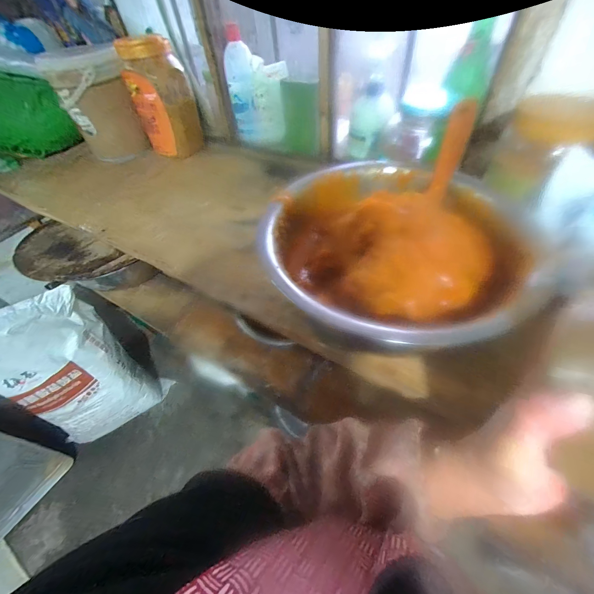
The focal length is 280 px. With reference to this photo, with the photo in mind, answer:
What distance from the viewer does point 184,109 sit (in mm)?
655

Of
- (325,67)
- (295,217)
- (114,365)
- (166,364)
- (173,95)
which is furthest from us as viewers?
(166,364)

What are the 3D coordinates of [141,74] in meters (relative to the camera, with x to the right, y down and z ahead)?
(-0.327, -0.468, 0.580)

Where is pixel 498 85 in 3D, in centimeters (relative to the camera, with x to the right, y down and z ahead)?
(27.5, -28.9, 37.7)

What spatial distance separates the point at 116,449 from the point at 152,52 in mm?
1542

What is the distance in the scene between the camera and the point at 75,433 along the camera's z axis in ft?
3.880

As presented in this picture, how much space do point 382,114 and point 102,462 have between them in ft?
5.675

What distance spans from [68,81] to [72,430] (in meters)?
1.256

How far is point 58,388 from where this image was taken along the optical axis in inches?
41.12

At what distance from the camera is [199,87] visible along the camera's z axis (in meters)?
0.701

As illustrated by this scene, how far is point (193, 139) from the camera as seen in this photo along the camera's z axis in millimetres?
705

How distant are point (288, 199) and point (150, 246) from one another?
0.903 feet

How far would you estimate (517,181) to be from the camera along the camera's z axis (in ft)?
1.168

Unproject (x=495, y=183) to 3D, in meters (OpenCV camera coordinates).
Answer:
(0.268, -0.154, 0.374)

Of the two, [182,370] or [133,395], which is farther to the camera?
[182,370]

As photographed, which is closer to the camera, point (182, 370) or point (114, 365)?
point (114, 365)

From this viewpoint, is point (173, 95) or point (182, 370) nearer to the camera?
point (173, 95)

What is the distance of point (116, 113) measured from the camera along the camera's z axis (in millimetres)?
690

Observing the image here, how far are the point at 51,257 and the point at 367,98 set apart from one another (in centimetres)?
99.6

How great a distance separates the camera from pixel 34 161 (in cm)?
85.5

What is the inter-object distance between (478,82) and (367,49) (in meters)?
0.185

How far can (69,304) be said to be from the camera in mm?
1050

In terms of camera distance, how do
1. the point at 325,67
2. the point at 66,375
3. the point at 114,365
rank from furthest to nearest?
the point at 114,365 → the point at 66,375 → the point at 325,67
